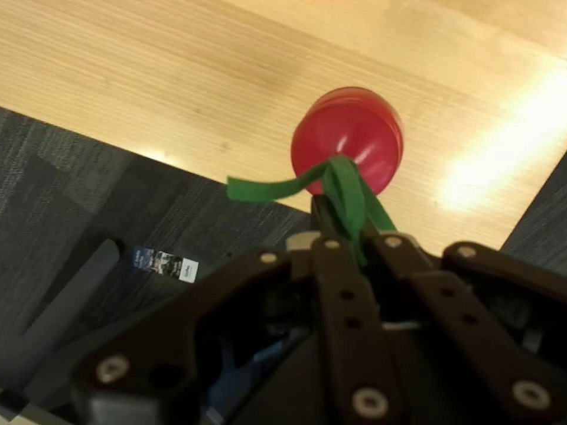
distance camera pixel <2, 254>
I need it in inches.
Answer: approx. 57.5 inches
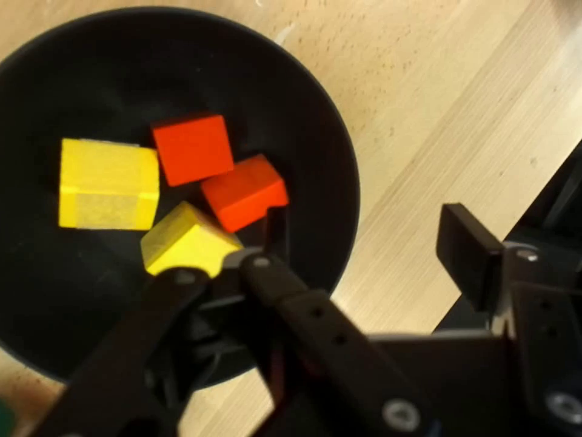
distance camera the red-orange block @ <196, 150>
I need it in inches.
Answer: approx. 8.9 inches
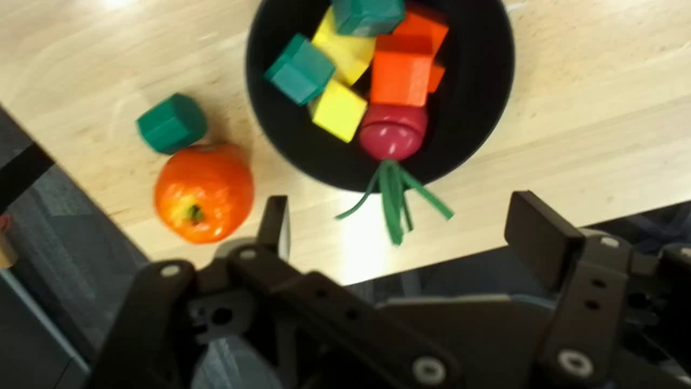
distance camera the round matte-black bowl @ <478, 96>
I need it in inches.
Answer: approx. 11.1 inches
